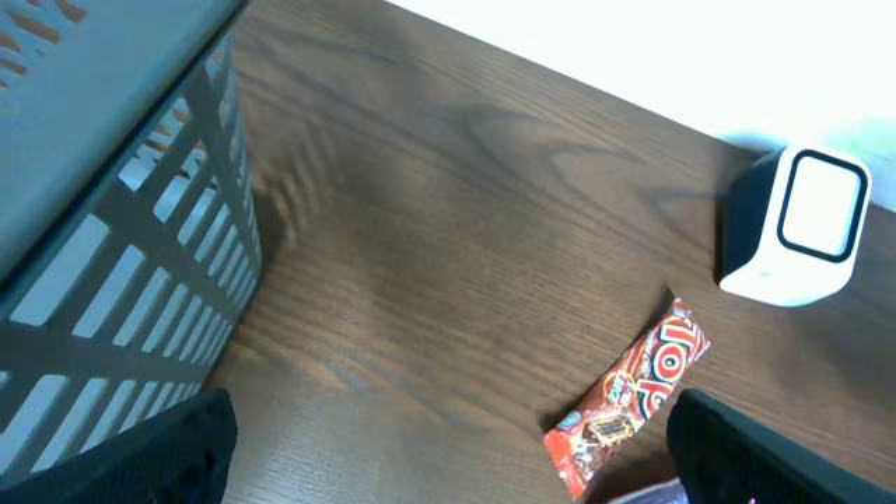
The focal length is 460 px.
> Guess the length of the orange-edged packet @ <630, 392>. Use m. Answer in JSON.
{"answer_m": 0.160}
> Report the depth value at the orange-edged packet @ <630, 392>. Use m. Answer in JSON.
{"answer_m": 0.346}
